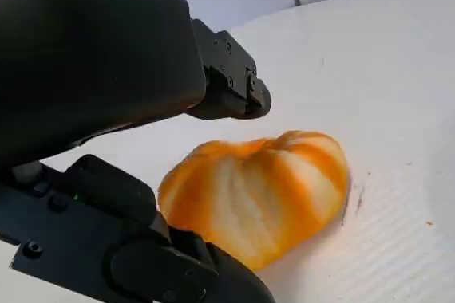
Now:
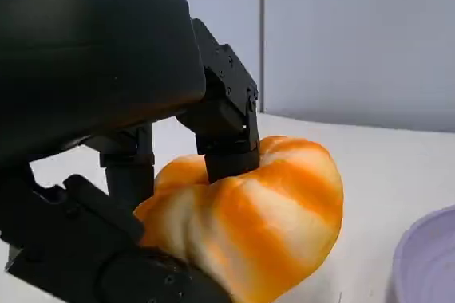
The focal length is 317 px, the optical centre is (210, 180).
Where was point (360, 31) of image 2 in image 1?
out of view
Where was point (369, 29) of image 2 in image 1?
out of view
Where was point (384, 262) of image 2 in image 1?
out of view
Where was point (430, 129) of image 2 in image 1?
out of view
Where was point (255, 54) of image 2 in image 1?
out of view
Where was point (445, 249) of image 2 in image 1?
out of view
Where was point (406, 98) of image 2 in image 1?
out of view
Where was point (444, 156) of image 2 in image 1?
out of view
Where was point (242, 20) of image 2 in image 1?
out of view
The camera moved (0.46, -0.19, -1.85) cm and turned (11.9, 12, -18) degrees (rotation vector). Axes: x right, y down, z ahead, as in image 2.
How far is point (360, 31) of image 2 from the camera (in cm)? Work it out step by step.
Same point in image 1: out of view, so can't triangulate
Depth by eye ≈ 37.5 cm
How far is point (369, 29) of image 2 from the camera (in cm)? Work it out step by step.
Same point in image 1: out of view, so can't triangulate
Depth by eye ≈ 36.9 cm
